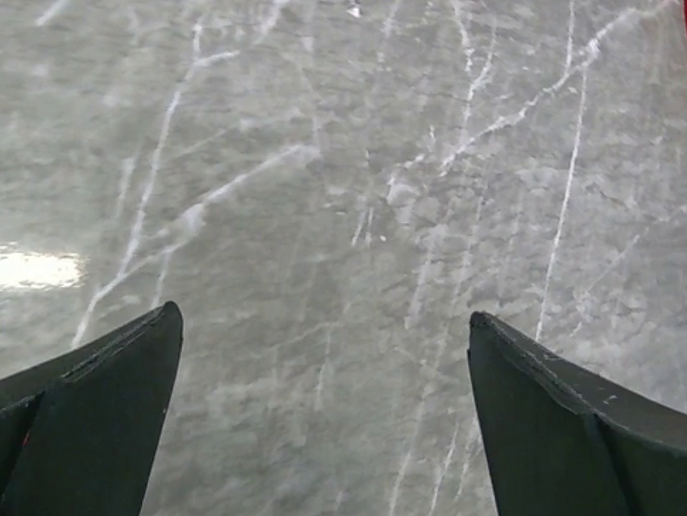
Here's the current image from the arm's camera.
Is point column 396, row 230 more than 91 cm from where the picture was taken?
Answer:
no
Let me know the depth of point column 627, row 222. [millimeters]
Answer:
463
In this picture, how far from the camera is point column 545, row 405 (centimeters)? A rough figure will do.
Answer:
9
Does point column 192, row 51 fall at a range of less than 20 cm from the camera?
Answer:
no
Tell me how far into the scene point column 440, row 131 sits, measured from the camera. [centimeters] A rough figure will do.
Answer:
39
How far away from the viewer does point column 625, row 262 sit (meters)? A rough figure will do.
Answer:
0.45
